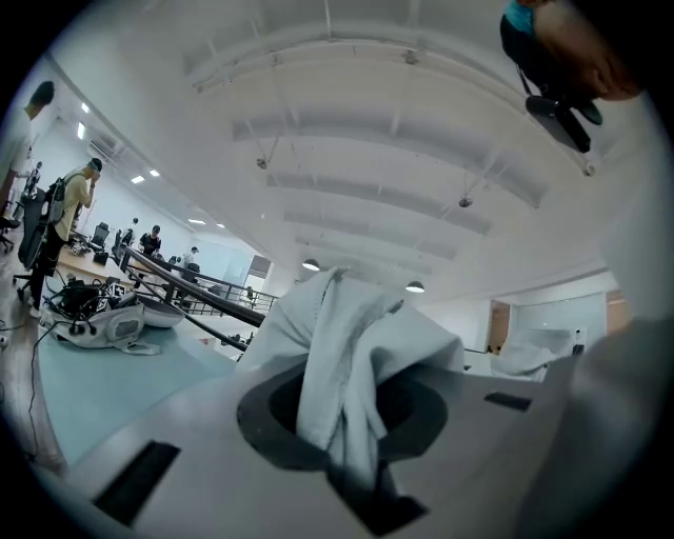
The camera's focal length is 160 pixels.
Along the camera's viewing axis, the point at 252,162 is 2.9 m out.
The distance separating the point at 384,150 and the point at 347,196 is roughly 1.4 m.
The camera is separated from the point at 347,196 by 3.5 m.
